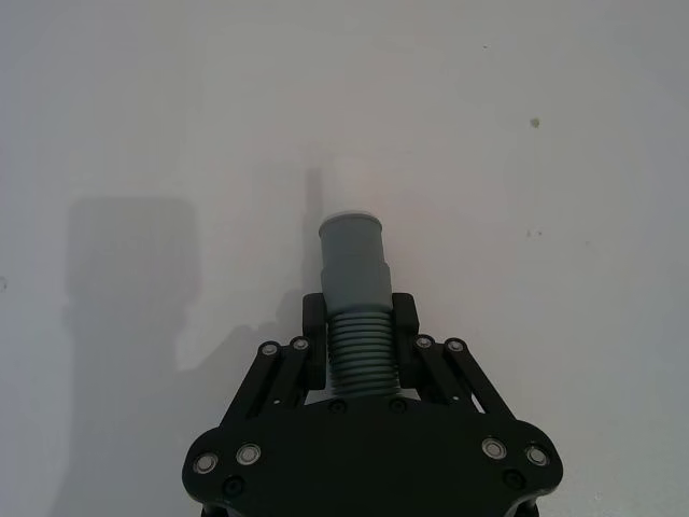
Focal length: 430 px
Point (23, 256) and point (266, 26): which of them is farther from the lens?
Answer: It would be point (266, 26).
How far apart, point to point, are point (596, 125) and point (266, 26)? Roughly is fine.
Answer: About 21 cm, straight-line.
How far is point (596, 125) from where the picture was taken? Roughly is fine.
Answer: That's 25 cm.
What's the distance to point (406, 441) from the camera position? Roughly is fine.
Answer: Looks like 10 cm.
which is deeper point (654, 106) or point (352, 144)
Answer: That's point (654, 106).
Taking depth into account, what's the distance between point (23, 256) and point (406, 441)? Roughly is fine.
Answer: They're about 18 cm apart.
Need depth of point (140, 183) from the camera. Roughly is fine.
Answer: Point (140, 183) sits about 20 cm away.
